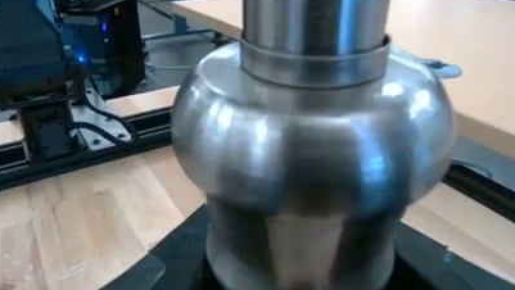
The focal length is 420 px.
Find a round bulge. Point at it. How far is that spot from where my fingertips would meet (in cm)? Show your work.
Where the fingertips would meet: pixel (285, 219), depth ≈ 10.9 cm
Round bulge: pixel (312, 140), depth ≈ 5.6 cm
Forward = object depth - fingertip depth = 5.6 - 10.9 = -5.3 cm
Right of the fingertips ≈ -0.2 cm
Down from the fingertips ≈ -2.0 cm
Straight-line distance = √(forward² + right² + down²) = √((-5.3)² + (-0.2)² + (-2.0)²) = 5.7 cm
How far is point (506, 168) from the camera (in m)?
0.456
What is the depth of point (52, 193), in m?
0.450
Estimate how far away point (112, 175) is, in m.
0.482
